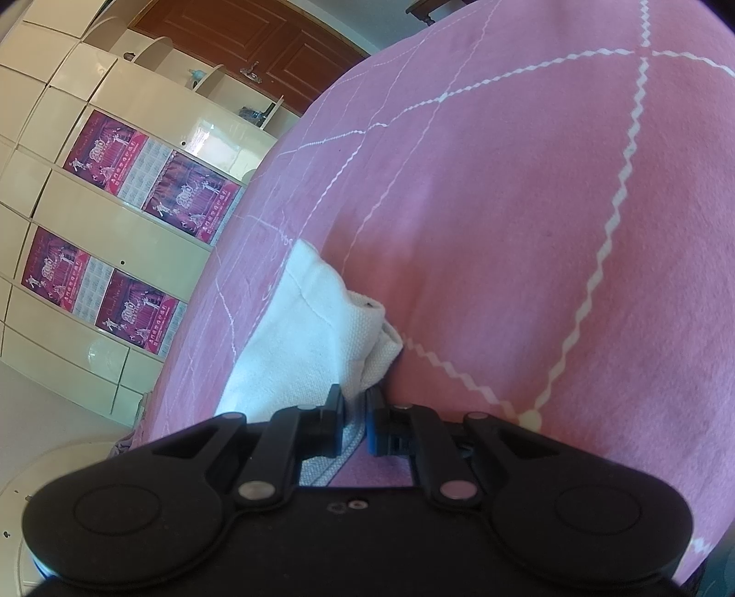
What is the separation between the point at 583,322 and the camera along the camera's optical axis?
0.283 feet

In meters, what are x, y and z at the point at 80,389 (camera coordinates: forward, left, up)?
(1.646, 1.875, -0.478)

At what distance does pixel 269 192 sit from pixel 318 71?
228.4 centimetres

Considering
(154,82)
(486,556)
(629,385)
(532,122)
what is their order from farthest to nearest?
(154,82) → (532,122) → (629,385) → (486,556)

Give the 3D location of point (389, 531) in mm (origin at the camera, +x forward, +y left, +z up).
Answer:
(48, -4, -35)

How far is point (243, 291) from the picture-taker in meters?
0.47

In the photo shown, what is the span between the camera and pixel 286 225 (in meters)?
0.41

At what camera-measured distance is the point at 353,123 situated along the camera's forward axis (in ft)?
1.24

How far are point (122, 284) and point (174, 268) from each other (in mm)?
351

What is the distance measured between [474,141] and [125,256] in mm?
2073

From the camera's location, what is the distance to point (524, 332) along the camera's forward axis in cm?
10.2

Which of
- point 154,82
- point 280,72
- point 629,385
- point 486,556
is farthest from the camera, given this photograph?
point 280,72

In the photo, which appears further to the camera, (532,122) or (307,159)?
(307,159)

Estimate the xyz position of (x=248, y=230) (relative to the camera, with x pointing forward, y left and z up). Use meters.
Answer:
(0.656, 0.237, 0.176)

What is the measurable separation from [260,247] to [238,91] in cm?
223.4

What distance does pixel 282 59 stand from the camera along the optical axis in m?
2.02

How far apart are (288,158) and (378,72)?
0.923 ft

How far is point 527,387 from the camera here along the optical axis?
94mm

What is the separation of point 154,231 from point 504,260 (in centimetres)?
205.4

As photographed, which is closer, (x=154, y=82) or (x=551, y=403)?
(x=551, y=403)

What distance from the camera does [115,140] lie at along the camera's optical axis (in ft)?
4.54

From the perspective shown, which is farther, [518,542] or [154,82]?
[154,82]

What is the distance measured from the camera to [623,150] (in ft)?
0.29
